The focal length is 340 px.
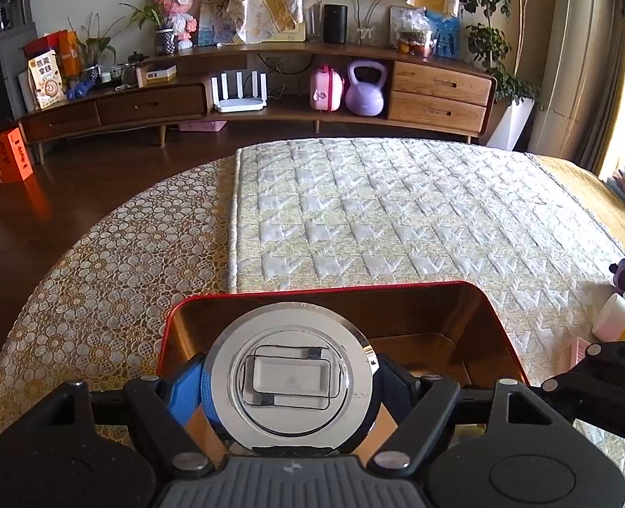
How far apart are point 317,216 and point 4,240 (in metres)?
1.506

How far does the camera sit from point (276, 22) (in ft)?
4.492

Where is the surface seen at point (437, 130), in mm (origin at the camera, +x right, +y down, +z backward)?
(598, -595, -1505)

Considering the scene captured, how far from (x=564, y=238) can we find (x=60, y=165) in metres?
2.079

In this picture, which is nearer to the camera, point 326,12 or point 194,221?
point 194,221

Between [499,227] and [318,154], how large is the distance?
231 millimetres

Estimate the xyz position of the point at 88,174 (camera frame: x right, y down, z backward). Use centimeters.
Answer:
(-107.0, -40.3, -138.7)

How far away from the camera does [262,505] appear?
4.5 centimetres

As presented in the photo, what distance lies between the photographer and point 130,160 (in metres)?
1.470

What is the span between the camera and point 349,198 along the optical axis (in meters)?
0.366

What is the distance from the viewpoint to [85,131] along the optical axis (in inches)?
56.16

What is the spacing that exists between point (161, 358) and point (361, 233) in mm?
222

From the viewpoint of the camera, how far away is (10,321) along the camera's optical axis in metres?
0.769

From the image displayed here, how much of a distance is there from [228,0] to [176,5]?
10.17 inches

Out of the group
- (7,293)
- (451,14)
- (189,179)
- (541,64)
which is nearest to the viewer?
(189,179)

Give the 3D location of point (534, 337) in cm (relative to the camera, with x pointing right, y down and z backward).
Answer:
(18.5, 6.5, -23.7)

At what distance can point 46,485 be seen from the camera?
0.038 metres

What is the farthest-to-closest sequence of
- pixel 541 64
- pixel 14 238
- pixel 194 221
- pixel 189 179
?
pixel 541 64 → pixel 14 238 → pixel 189 179 → pixel 194 221

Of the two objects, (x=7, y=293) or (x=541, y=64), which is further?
(x=541, y=64)

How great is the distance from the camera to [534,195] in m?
0.418

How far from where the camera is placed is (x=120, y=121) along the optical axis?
55.87 inches

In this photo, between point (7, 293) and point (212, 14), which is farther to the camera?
point (212, 14)

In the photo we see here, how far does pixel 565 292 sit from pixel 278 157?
0.356 metres
